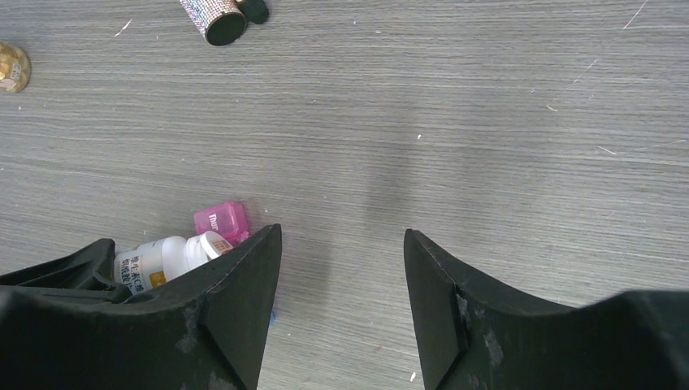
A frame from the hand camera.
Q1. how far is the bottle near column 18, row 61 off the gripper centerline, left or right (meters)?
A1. left by 0.341

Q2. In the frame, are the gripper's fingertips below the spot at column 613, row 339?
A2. no

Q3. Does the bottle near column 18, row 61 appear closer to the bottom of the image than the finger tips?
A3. no

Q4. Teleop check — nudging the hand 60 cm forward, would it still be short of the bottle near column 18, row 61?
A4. no

